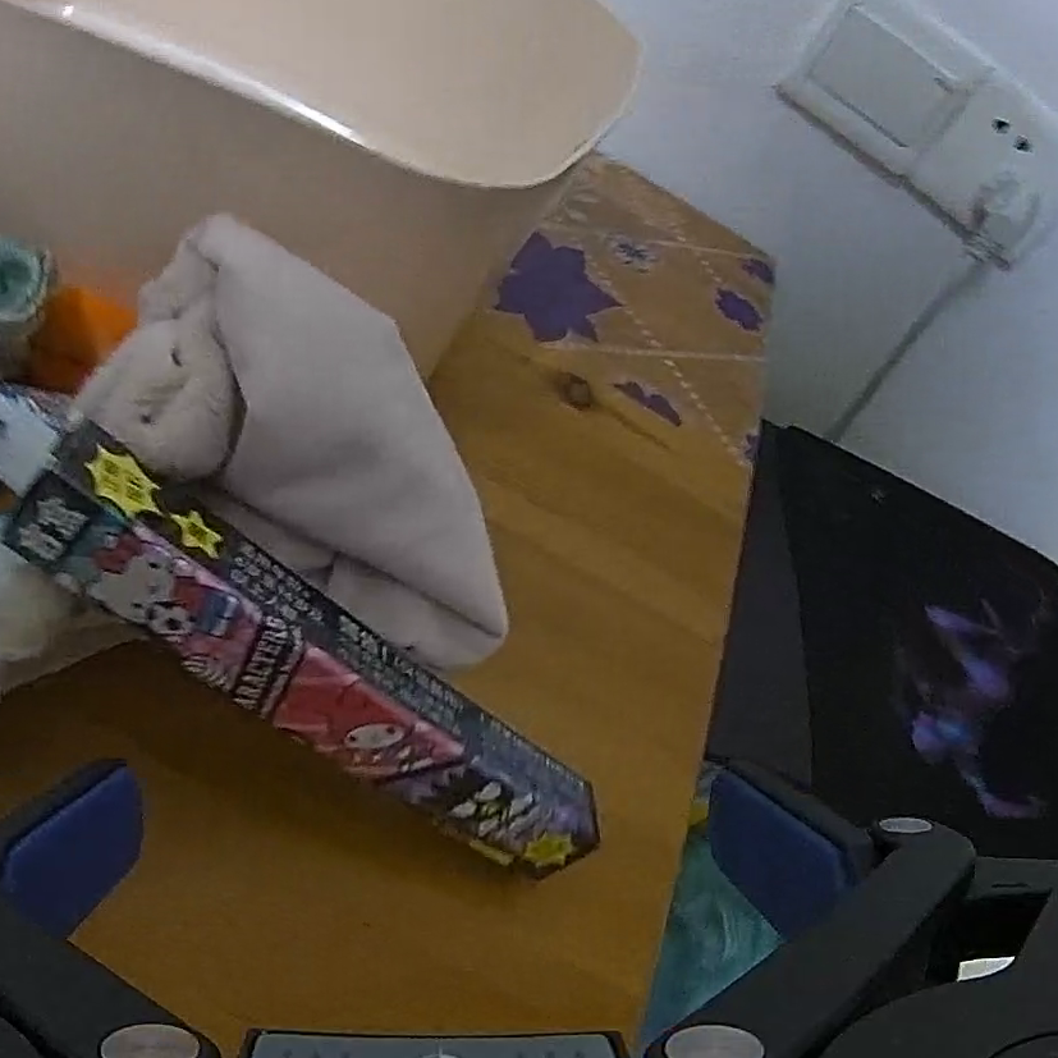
Prompt: Turning the camera which way, left or right, would succeed in moving the beige bin seen at (170, 24) toward the centre of the frame?
Response: left

Prompt: If you read the photo like a line of Hebrew text, does the beige bin seen at (170, 24) come before or after the middle?
Response: after

